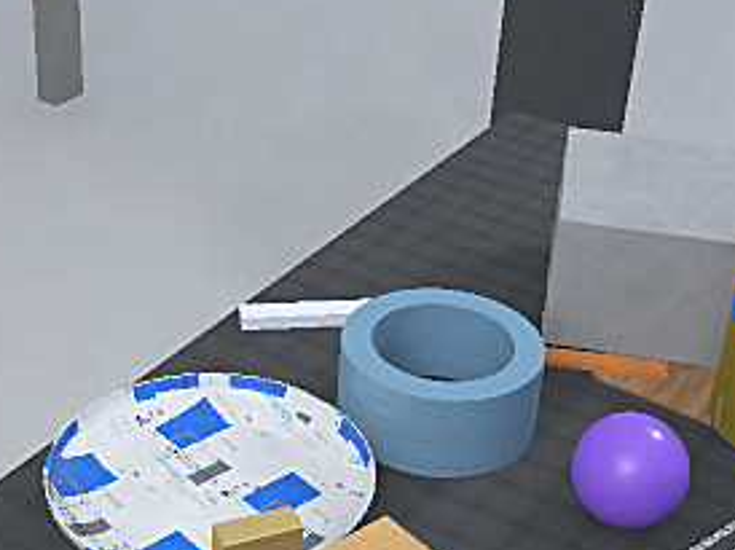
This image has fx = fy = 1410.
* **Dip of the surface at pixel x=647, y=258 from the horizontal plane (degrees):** 90
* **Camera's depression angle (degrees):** 30
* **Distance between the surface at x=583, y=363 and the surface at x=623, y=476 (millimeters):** 153
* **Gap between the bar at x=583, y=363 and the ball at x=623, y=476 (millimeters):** 98
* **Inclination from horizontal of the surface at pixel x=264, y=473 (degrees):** 0
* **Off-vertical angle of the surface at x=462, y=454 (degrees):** 0
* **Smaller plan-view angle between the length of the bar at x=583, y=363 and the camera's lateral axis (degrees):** 7
